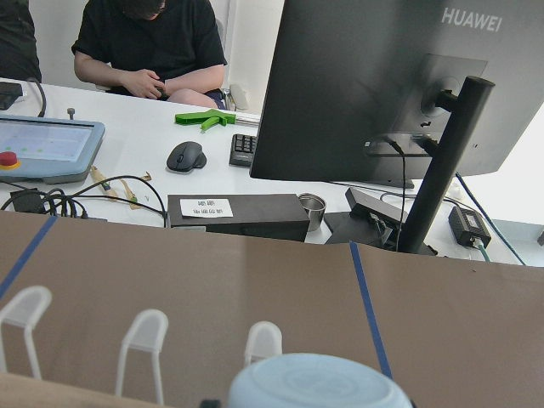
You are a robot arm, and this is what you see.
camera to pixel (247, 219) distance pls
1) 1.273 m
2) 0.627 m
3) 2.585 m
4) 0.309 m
2)
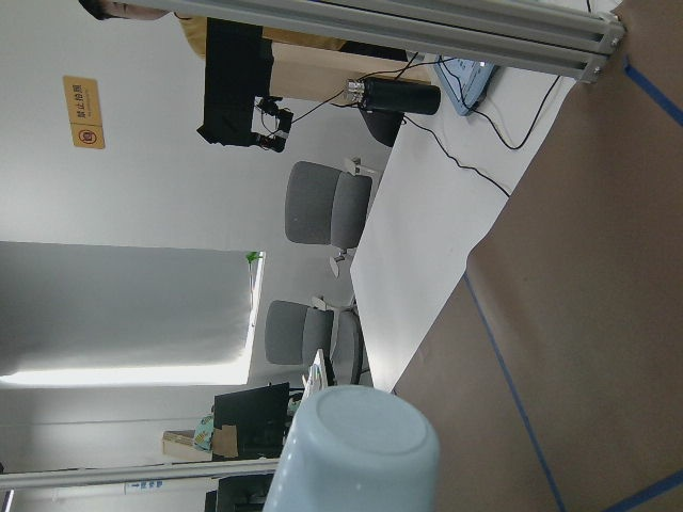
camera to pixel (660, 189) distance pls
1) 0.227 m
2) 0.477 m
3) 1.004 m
2)
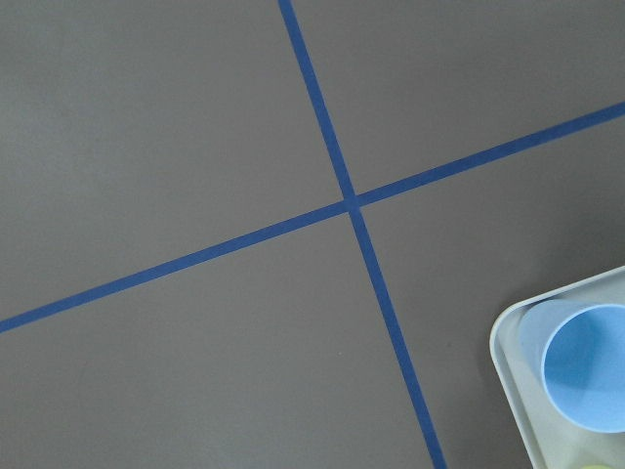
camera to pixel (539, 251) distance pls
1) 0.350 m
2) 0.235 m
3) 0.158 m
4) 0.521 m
1)
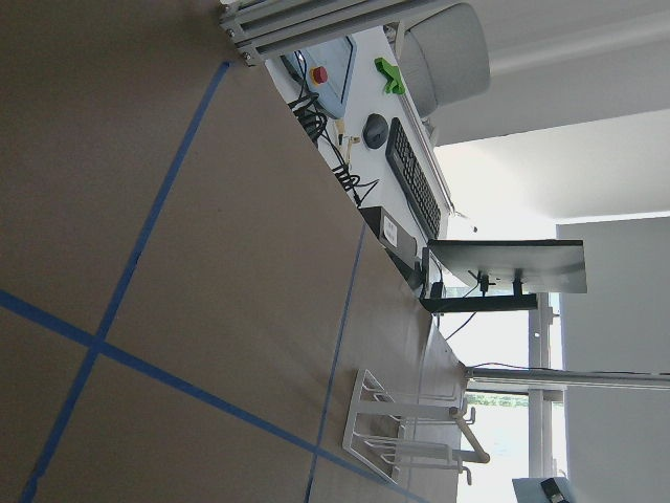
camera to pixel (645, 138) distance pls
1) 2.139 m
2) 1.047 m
1)
